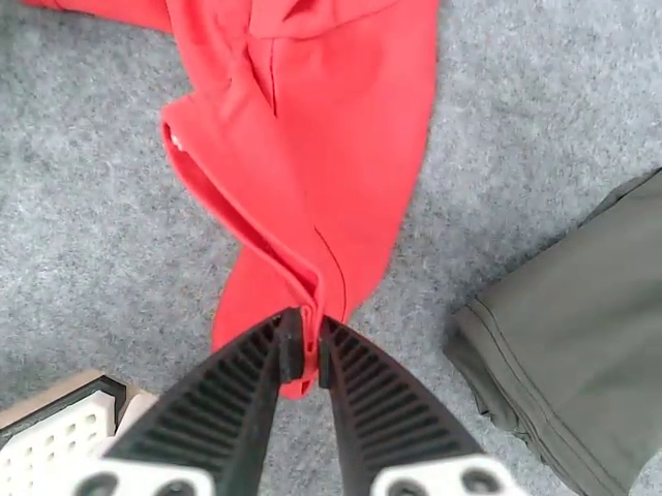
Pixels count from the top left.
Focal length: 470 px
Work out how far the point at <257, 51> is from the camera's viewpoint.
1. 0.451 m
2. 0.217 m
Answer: 2. 0.217 m
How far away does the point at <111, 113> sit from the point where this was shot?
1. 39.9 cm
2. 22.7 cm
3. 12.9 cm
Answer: 2. 22.7 cm
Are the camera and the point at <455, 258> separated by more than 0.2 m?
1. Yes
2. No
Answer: 1. Yes
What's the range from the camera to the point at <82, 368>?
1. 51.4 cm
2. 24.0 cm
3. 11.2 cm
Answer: 2. 24.0 cm
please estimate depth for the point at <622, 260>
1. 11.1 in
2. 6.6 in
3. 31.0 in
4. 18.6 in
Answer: 1. 11.1 in
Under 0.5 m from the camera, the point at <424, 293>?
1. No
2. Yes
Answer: 2. Yes
